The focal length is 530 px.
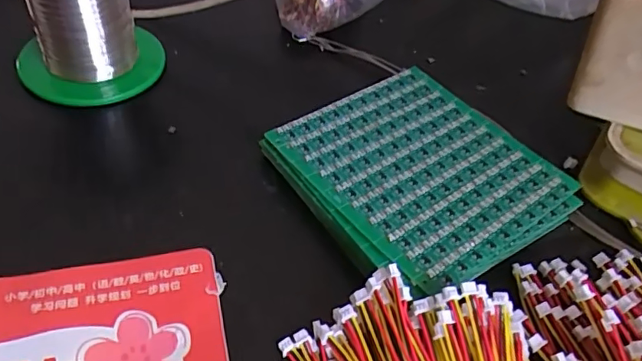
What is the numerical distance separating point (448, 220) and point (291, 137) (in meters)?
0.072

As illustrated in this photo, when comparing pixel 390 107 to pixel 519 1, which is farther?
pixel 519 1

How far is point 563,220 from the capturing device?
22.6 centimetres

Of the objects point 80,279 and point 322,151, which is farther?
point 322,151

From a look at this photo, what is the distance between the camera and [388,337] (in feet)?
0.551

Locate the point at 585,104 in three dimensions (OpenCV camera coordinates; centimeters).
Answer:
(11.5, -3.3, 23.1)

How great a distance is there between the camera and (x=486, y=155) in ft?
0.751

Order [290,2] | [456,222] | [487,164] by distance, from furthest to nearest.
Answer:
[290,2]
[487,164]
[456,222]

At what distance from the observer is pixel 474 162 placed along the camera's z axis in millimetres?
226

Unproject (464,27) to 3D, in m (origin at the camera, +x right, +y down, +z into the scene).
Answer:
(0.103, -0.109, 0.380)

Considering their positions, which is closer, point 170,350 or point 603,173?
point 170,350

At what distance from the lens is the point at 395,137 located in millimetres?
231

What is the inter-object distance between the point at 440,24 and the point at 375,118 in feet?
0.580

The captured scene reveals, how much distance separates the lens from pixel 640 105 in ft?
0.717

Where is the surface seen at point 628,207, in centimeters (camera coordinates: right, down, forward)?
(13.2, 1.2, 22.8)

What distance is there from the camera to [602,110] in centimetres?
22.8

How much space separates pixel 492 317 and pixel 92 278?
5.41 inches

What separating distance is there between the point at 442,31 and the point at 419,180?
7.95 inches

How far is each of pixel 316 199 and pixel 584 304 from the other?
0.330 feet

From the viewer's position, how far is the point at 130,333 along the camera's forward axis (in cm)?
17.6

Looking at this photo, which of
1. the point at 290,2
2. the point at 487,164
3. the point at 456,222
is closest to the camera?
the point at 456,222

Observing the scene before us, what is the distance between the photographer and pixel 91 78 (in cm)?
24.5

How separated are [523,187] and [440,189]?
0.117ft
